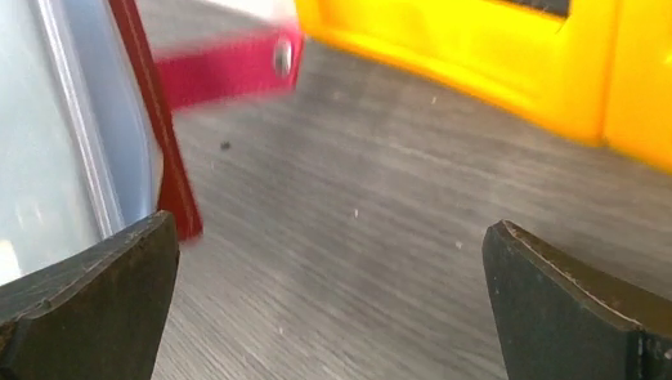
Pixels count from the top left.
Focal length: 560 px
As the crow flies, the surface at <609, 49> to the surface at <540, 227> is 6 cm.
From where the picture was taken, the surface at <223, 214> is about 26 cm away.
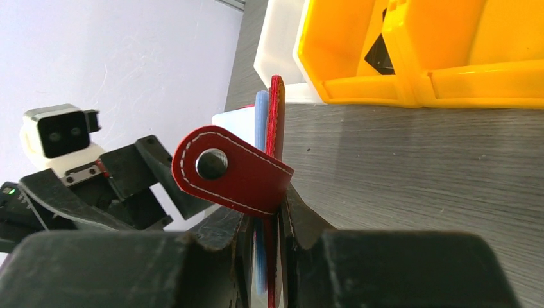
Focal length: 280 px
As the crow flies, the surface at <23, 254> to the surface at <275, 86> is 10 cm.
From where the picture was taken, the surface at <478, 36> is about 21 cm away.
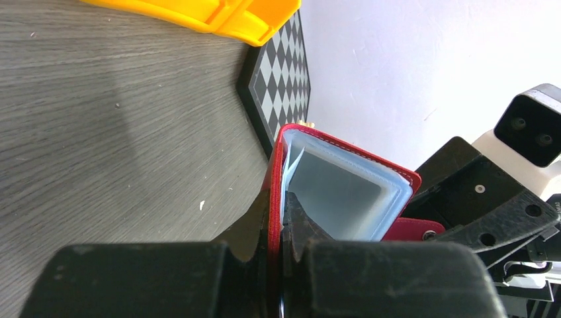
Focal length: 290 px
As the crow flies, the surface at <123, 23> to the surface at <233, 54> is 17 cm.
From where the picture was taken, the surface at <123, 23> is about 18 cm away.
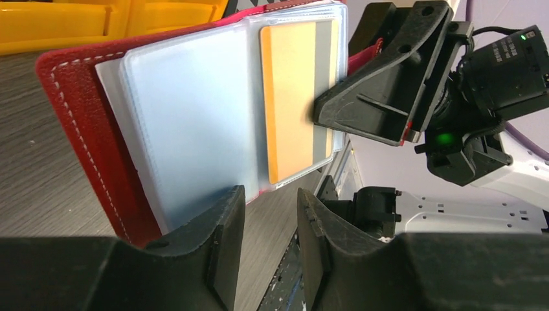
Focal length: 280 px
As the crow flies, the surface at <29, 146> to the surface at <87, 103> is 13 cm.
From where the picture was taken, the surface at <87, 103> is about 10 cm away.
